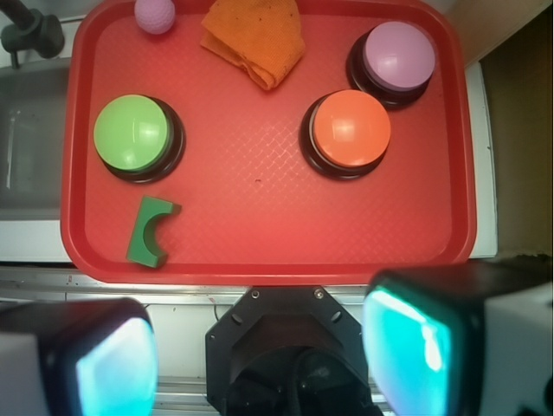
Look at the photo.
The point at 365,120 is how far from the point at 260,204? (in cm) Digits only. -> 12.3
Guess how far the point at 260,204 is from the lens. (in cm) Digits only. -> 27.9
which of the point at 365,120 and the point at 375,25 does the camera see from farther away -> point at 375,25
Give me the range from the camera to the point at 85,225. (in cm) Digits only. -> 27.5
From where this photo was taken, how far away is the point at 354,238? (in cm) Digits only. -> 27.8
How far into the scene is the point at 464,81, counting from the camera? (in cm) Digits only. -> 27.7
